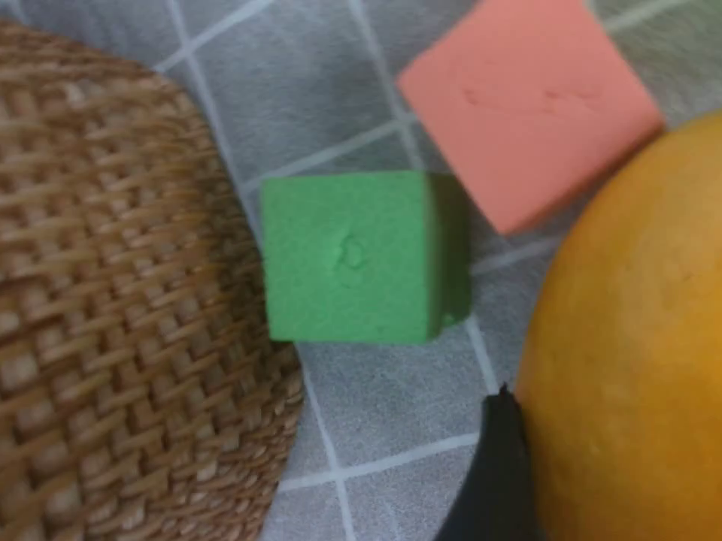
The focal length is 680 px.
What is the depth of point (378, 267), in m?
0.133
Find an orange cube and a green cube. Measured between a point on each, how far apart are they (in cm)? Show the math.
Orange cube: pixel (526, 113), depth ≈ 11.5 cm
Green cube: pixel (353, 255), depth ≈ 13.5 cm
Gap in the image plane ≈ 3.9 cm
Depth gap = 13.5 - 11.5 = 2.0 cm
Distance = sqrt(gap in the image plane^2 + depth gap^2) = sqrt(3.9^2 + 2.0^2) = 4.4 cm
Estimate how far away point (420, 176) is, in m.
0.128
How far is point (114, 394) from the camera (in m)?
0.134
